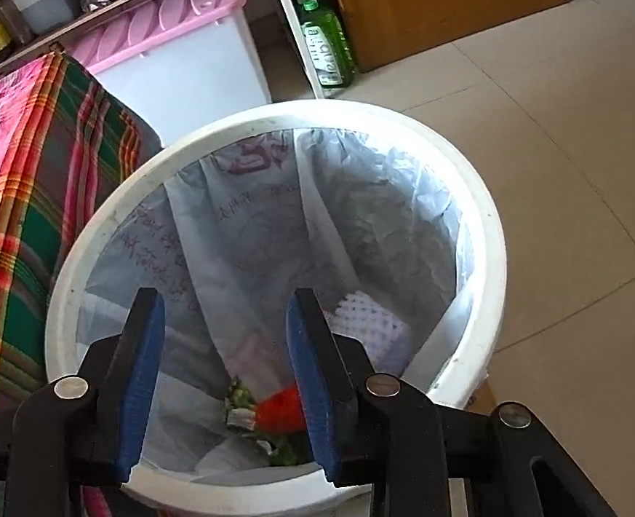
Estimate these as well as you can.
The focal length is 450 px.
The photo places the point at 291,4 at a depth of 85.7cm.
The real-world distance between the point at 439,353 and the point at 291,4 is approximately 87.9cm.
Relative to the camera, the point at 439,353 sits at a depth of 21.4cm.
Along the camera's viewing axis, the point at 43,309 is 22.5cm out.
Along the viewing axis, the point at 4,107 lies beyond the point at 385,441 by 27.3cm.
